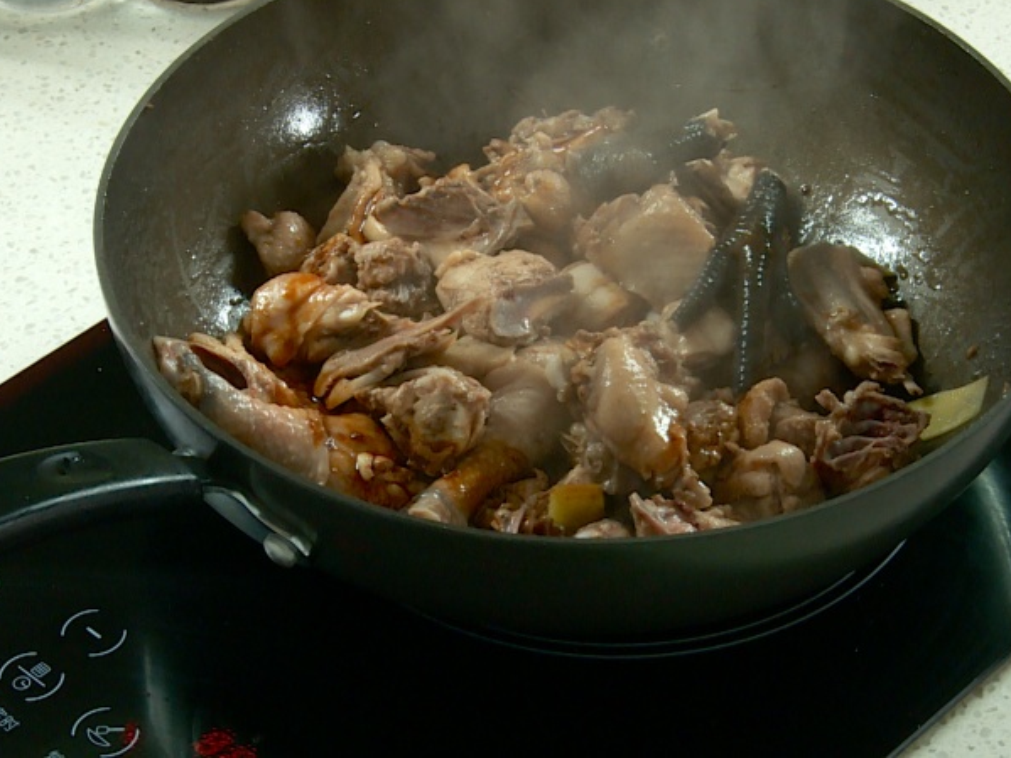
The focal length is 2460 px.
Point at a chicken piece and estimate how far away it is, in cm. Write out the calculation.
Position in the image: (286, 429)
Edge pixels: (157, 362), (407, 497)
Size in pixels = sqrt((407 - 157)^2 + (497 - 362)^2) = 284 px
Actual size: about 9.4 cm
Depth = focal length * actual size / size in pixels = 2460 * 9.4 / 284 = 81.4 cm
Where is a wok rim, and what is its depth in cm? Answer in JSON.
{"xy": [532, 541], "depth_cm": 71.4}
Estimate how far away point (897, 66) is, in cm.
96.2
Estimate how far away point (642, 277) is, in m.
0.934
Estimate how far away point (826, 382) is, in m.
0.917
